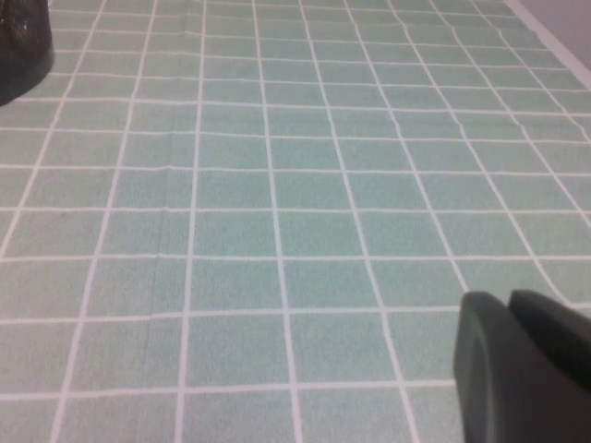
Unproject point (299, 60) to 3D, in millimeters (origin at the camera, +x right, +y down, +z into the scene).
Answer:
(5, -147, 477)

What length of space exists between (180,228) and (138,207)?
31mm

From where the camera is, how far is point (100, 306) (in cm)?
26.7

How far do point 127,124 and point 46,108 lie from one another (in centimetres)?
6.0

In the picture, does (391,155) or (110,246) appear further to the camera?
(391,155)

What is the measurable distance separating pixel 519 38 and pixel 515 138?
197 millimetres

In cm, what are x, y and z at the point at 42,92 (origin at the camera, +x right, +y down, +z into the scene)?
(-18.1, -10.2, 40.8)

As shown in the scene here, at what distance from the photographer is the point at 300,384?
0.796ft

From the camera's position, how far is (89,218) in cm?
31.2

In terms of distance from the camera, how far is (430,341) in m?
0.27

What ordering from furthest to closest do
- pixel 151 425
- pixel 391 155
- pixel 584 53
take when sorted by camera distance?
pixel 584 53
pixel 391 155
pixel 151 425

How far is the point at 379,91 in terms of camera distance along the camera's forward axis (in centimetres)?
44.7

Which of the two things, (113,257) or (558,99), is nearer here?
(113,257)

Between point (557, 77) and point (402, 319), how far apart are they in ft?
1.08

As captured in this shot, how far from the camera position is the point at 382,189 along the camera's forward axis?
0.35 m

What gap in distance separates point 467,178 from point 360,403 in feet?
0.62

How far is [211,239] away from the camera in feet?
1.00

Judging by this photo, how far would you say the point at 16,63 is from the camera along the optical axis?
39.3 centimetres

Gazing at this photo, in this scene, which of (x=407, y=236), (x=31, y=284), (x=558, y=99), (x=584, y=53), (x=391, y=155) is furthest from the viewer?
(x=584, y=53)

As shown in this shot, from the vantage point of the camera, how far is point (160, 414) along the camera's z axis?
0.23 metres

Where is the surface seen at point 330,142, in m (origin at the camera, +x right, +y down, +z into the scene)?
(0.025, -0.063, 0.386)

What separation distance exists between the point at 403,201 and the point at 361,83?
5.97 inches

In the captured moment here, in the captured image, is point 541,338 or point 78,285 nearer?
point 541,338
